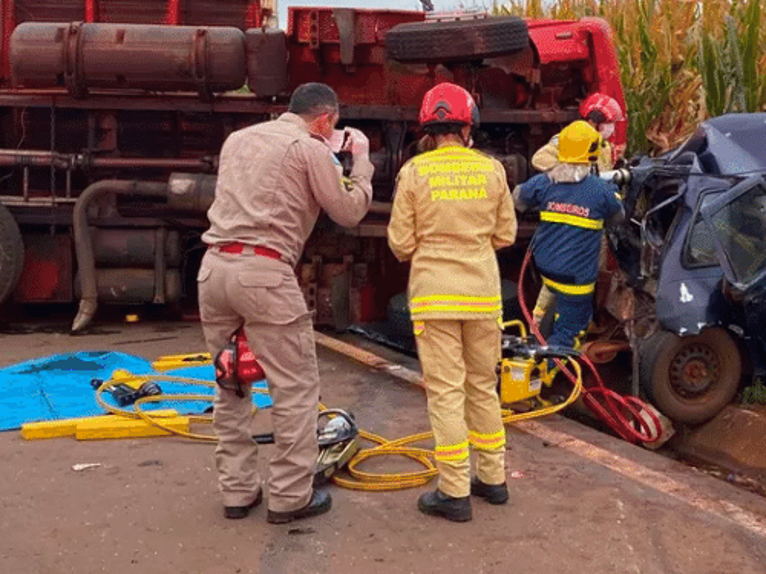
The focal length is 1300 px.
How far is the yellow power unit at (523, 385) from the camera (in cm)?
785.5
